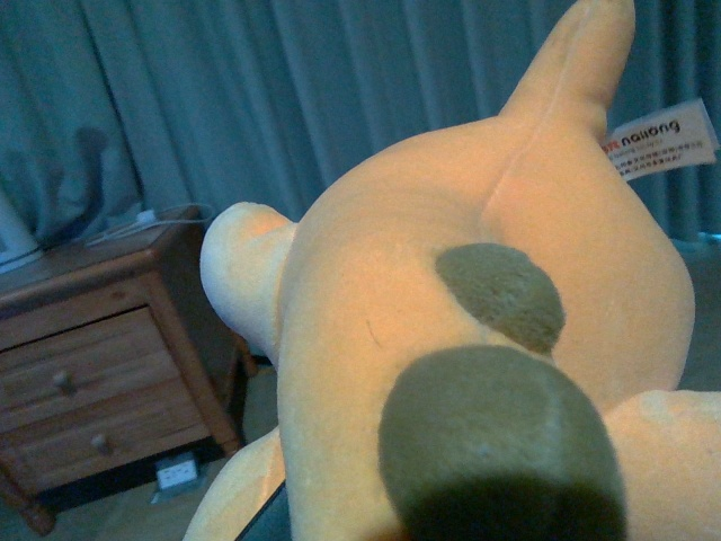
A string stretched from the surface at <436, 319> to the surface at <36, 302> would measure 87 cm.
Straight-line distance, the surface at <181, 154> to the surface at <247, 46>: 28 cm.
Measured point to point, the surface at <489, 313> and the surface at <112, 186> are 113 cm apart.
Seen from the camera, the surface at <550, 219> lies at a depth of 11 cm.
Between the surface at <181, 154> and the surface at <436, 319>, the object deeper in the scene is the surface at <181, 154>.
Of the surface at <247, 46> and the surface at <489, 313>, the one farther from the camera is the surface at <247, 46>.
